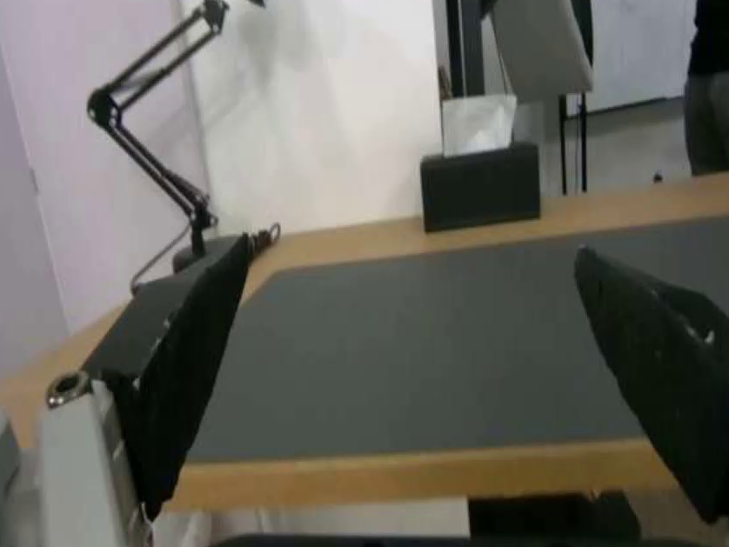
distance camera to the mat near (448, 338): 39.2 cm.
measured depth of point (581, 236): 58.1 cm.
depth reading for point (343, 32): 84.0 cm.
